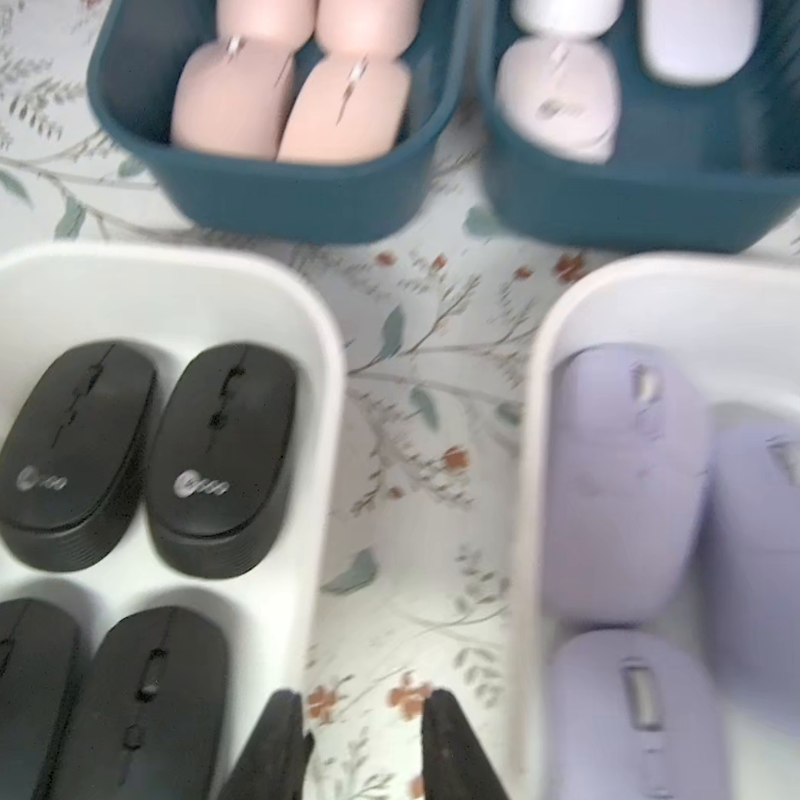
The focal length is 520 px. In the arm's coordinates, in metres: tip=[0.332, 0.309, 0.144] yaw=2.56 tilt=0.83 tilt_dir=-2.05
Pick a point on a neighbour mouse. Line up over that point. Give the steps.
Neighbour mouse: at (217, 467)
Going straight down, the gripper lands at: (397, 675)
Gap right in the picture ≈ -0.075 m
Gap up in the picture ≈ 0.078 m
Picture right, in the arm's axes = (cos(yaw), sin(yaw)) = (cos(2.56), sin(2.56)) = (-0.836, 0.549)
Picture up, in the arm's axes = (-sin(yaw), cos(yaw)) = (-0.549, -0.836)
Move = gap right × picture right + gap up × picture up = -0.075 × (-0.836, 0.549) + 0.078 × (-0.549, -0.836) = (0.020, -0.106) m
New position = tip + move = (0.332, 0.309) + (0.020, -0.106) = (0.352, 0.203) m
Distance to move = √(0.020² + (-0.106)²) = 0.108 m
Lined up already (within 0.02 m)? 0.108 ≥ 0.02, so no
